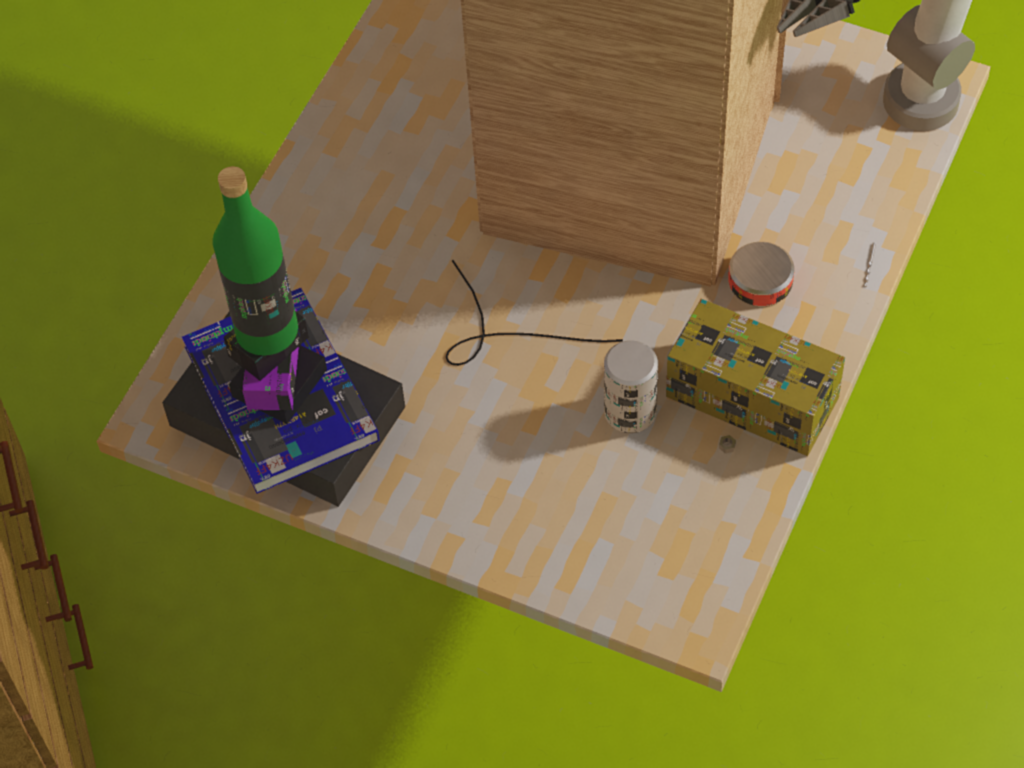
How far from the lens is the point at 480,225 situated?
10.119ft

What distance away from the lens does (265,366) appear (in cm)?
278.0

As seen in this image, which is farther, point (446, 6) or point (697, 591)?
point (446, 6)

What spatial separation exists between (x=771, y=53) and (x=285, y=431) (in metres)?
0.815

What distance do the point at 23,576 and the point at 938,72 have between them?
139.6cm

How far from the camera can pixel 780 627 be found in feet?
11.373

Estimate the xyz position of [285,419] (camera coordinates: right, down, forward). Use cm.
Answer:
(-27.9, 4.4, 283.9)

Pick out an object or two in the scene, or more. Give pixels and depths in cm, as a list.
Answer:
- box (754,376): 284.3 cm
- can (630,386): 282.0 cm

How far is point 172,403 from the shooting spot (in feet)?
9.510

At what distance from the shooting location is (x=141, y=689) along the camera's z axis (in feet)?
11.323

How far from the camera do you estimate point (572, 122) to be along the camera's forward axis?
9.283 ft

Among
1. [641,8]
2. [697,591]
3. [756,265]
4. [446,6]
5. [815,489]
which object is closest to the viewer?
[641,8]

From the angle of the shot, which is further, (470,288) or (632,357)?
(470,288)

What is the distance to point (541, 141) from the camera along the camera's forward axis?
2881 millimetres

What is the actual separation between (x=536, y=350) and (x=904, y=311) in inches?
38.73

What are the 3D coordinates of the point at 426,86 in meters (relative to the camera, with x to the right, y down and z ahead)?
(-0.120, -0.417, 3.233)

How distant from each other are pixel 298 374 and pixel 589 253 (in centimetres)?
45.0

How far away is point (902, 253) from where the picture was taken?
305.1cm
